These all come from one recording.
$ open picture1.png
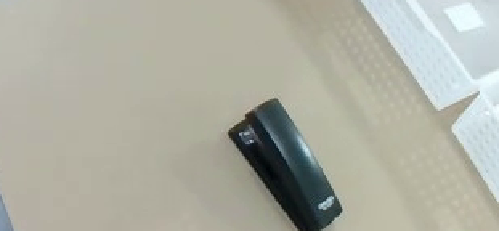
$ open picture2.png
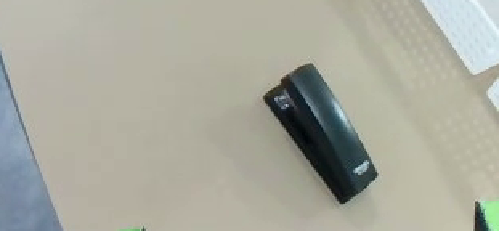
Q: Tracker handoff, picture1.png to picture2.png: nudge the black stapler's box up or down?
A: Up.
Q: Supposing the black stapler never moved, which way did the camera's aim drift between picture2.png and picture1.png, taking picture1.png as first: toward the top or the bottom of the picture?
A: The bottom.
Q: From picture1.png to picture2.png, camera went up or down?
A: Down.
